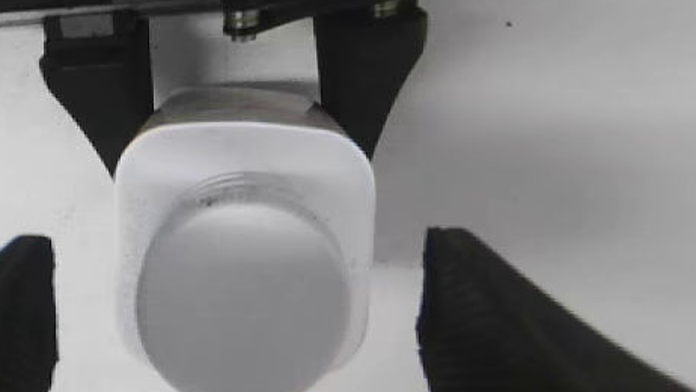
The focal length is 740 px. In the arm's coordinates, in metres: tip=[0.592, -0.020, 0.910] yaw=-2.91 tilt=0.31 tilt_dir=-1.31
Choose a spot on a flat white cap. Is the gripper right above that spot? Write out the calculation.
Flat white cap: at (240, 306)
Spot straight below the gripper: (240, 277)
Gap right in the image: about 0.000 m
Gap up in the image: about -0.005 m
Image right, in the arm's axes = (cos(yaw), sin(yaw)) = (cos(-2.91), sin(-2.91)) = (-0.973, -0.230)
Image up, in the arm's axes = (-sin(yaw), cos(yaw)) = (0.230, -0.973)
Move = gap right * image right + gap up * image up = 0.000 * (-0.973, -0.230) + (-0.005) * (0.230, -0.973) = (-0.001, 0.005) m
Goal = tip + move = (0.592, -0.020) + (-0.001, 0.005) = (0.591, -0.015) m
Distance to move = sqrt((-0.001)^2 + 0.005^2) = 0.005 m
Lined up (within 0.02 m)? 0.005 < 0.02, so yes
